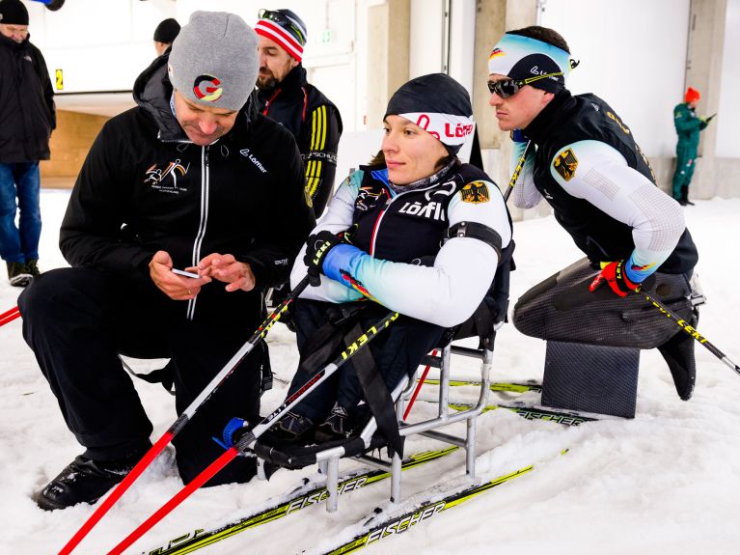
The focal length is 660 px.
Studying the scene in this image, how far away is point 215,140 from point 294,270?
521 mm

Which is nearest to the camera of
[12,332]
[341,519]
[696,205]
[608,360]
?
[341,519]

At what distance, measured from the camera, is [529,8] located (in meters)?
8.81

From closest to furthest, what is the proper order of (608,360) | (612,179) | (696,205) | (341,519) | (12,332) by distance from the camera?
(341,519) → (612,179) → (608,360) → (12,332) → (696,205)

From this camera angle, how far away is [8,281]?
5.16 m

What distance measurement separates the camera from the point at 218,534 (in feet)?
5.72

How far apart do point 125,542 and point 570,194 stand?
1915 mm

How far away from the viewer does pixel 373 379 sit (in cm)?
174

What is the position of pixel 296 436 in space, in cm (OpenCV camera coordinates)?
(-20, 43, 177)

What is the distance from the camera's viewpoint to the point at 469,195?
72.1 inches

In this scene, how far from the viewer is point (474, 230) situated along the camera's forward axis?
68.9 inches

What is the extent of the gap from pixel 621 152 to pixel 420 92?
0.93 m

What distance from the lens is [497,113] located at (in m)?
2.72

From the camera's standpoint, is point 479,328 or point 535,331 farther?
point 535,331

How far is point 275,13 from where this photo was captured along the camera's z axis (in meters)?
3.32

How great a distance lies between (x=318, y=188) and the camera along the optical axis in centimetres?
340

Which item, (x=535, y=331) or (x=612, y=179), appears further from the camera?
(x=535, y=331)

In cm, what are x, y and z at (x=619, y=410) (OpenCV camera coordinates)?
(103, 55, 271)

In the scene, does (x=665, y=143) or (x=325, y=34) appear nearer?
(x=325, y=34)

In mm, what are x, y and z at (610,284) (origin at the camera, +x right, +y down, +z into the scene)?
(961, 27, 2639)

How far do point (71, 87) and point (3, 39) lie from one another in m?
11.1

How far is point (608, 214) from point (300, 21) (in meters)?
1.90

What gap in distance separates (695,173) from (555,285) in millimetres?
12573
